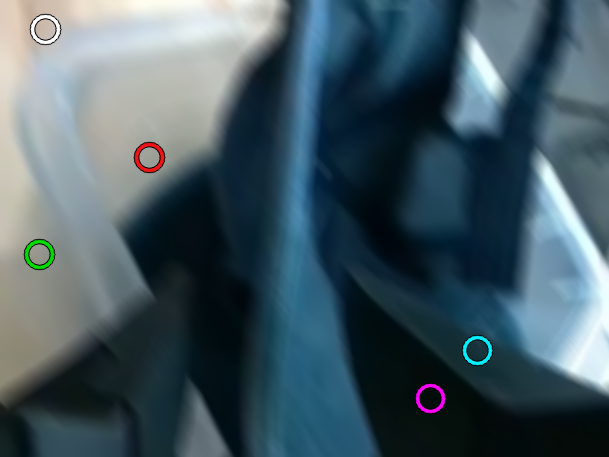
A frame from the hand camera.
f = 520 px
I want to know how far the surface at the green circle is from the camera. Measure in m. 0.250 meters.
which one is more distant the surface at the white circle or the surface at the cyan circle The surface at the white circle.
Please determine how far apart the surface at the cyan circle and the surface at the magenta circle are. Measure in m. 0.009 meters.
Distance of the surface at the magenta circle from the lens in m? 0.074 meters.
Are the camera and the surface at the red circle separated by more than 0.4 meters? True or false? False.
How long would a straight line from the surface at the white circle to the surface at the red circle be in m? 0.101 meters.
